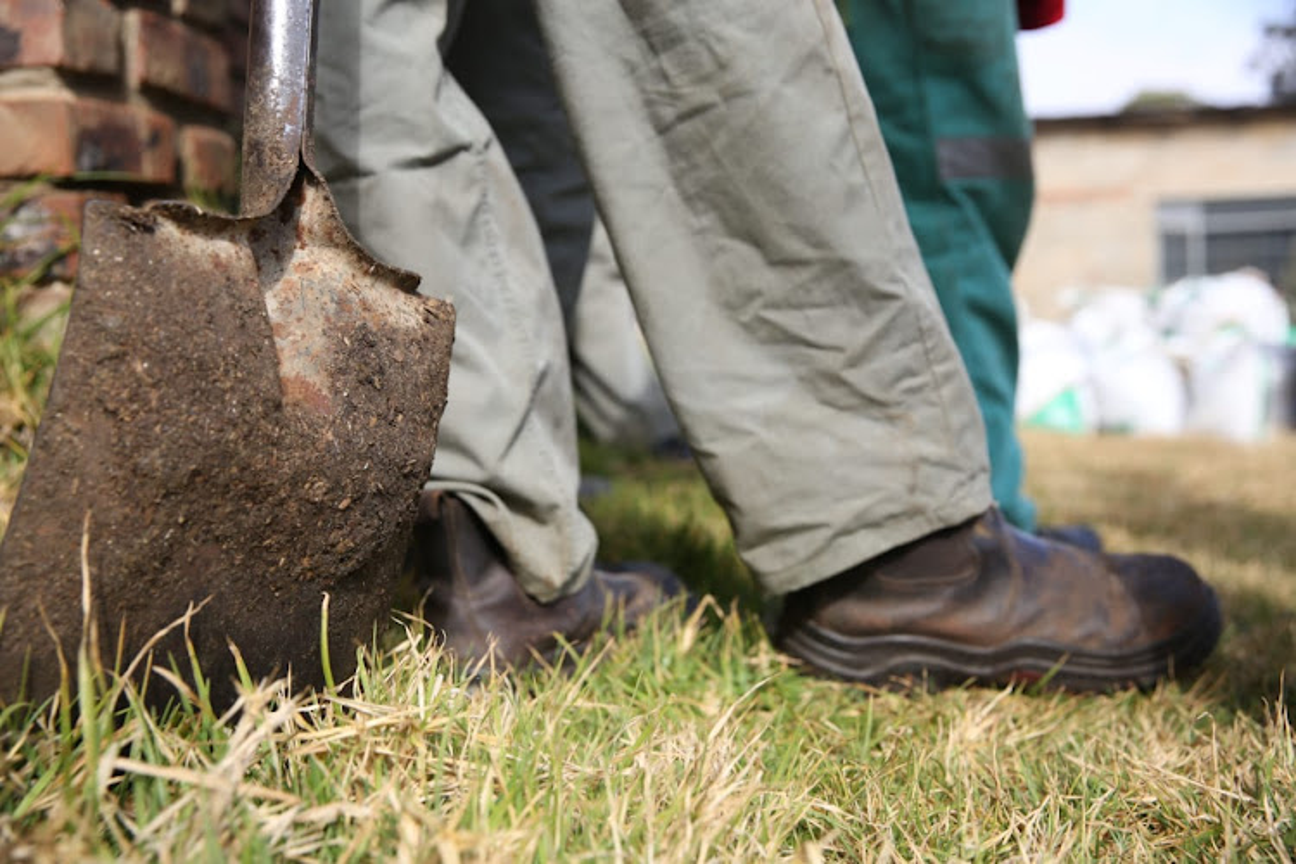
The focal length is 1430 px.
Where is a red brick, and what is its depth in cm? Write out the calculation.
Pixel: (177, 59)
Endpoints: (125, 28), (232, 94)
Size in pixels = √((232 - 125)² + (94 - 28)²) = 126 px
Physical size ≈ 11.2 cm
Distance from the camera = focal length × physical size / size in pixels = 1430 × 11.2 / 126 = 127.1 cm
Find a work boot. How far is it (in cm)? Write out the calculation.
Pixel: (1003, 616)
Endpoints: (781, 616), (1217, 616)
Size in pixels = 1217 - 781 = 436 px
Physical size ≈ 30.0 cm
Distance from the camera = focal length × physical size / size in pixels = 1430 × 30.0 / 436 = 98.4 cm
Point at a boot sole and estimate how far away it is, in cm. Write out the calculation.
Pixel: (1001, 659)
Endpoints: (780, 648), (1208, 655)
Size in pixels = √((1208 - 780)² + (655 - 648)²) = 428 px
Physical size ≈ 29.5 cm
Distance from the camera = focal length × physical size / size in pixels = 1430 × 29.5 / 428 = 98.6 cm
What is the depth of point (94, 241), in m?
0.716
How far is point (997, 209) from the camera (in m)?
1.128
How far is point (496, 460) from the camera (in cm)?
93.3
